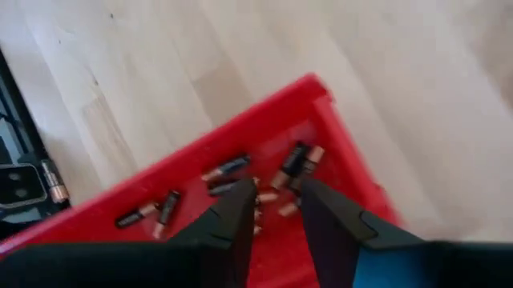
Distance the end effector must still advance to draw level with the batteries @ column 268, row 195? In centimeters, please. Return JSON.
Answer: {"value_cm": 11.4}
